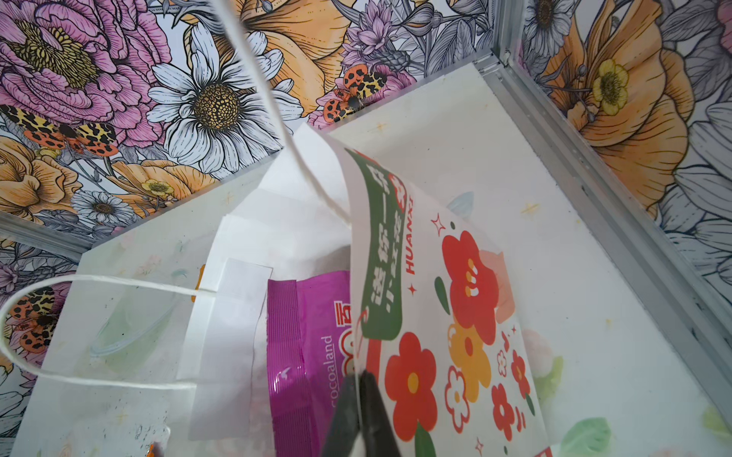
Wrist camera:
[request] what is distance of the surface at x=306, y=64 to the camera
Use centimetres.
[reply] 49.1
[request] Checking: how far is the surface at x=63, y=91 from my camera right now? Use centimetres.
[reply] 45.3
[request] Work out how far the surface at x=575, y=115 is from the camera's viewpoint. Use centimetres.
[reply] 41.8
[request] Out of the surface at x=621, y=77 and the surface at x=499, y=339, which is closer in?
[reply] surface at x=499, y=339
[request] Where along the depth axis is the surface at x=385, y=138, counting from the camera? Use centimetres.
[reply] 51.6
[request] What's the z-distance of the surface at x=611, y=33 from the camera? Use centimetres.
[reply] 31.9
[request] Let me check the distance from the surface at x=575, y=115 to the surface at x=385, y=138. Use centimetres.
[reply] 31.5
